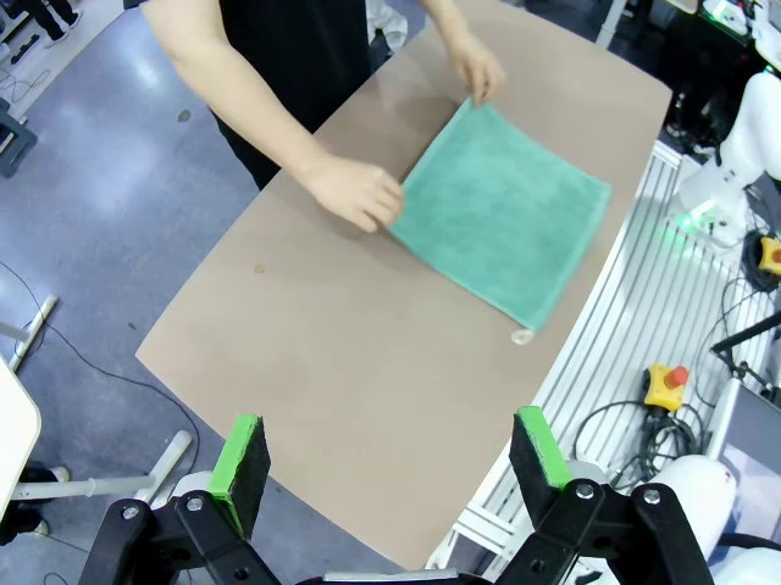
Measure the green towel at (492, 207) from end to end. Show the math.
Physical size ≈ 33.6 cm
Edge pixels: (421, 159), (577, 264)
Apparent size = √((577 - 421)² + (264 - 159)²) = 188 px
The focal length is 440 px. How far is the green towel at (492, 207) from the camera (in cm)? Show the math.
Distance = focal length × physical size / apparent size = 440 × 33.6 / 188 = 78.6 cm
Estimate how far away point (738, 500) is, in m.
0.637
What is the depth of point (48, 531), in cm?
137.5
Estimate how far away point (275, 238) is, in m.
0.759
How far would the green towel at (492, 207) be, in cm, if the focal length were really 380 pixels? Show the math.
Distance = focal length × physical size / apparent size = 380 × 33.6 / 188 = 67.9 cm
